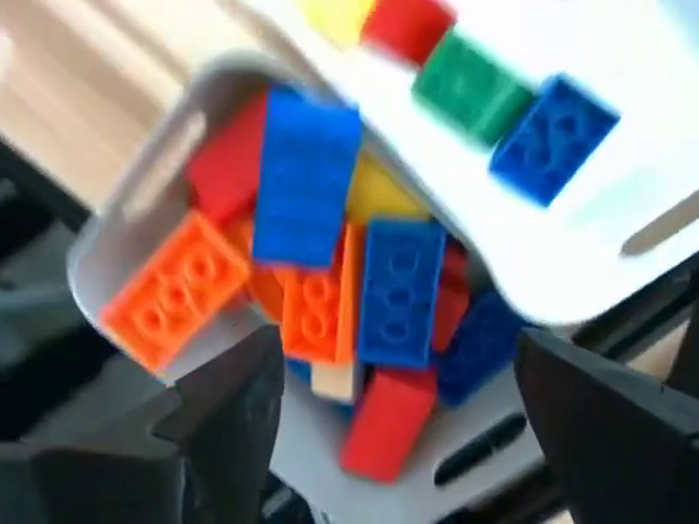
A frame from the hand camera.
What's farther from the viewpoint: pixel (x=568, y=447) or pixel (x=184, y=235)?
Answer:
pixel (x=184, y=235)
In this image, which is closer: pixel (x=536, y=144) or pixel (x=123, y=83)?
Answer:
pixel (x=536, y=144)
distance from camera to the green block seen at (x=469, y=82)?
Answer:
around 20.3 cm
